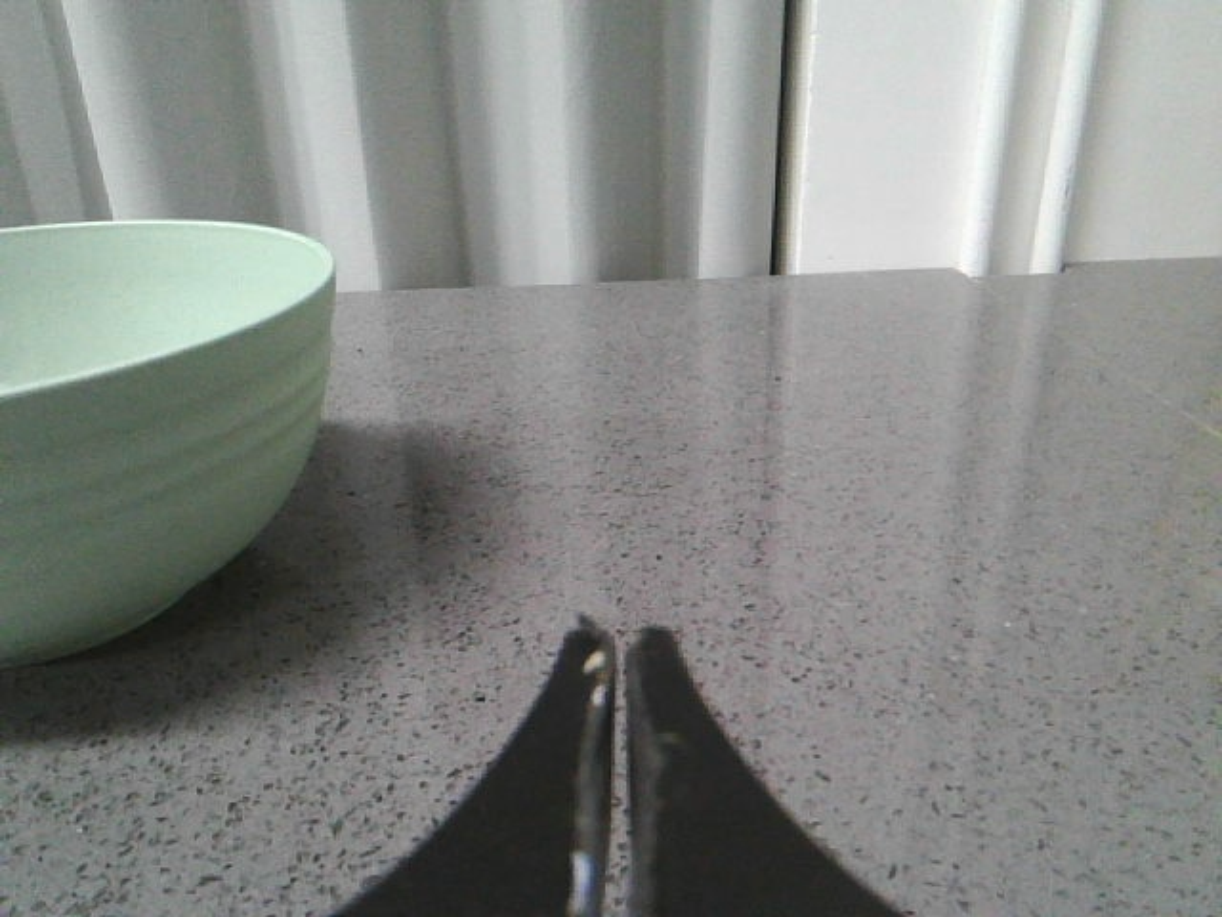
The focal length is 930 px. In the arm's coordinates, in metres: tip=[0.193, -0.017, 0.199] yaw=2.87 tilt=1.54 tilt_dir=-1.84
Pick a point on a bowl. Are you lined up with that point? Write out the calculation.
Bowl: pixel (134, 423)
Spot straight below the gripper: below the image
Offset right in the image ≈ -0.108 m
Offset up in the image ≈ 0.102 m
Image right, in the arm's axes = (cos(yaw), sin(yaw)) = (cos(2.87), sin(2.87)) = (-0.963, 0.268)
Image up, in the arm's axes = (-sin(yaw), cos(yaw)) = (-0.268, -0.963)
Move = offset right · image right + offset up · image up = -0.108 · (-0.963, 0.268) + 0.102 · (-0.268, -0.963) = (0.077, -0.127) m
New position = tip + move = (0.193, -0.017) + (0.077, -0.127) = (0.270, -0.144) m
Length of the move = √(0.077² + (-0.127)²) = 0.149 m
Lined up (within 0.02 m)? 0.149 ≥ 0.02, so no
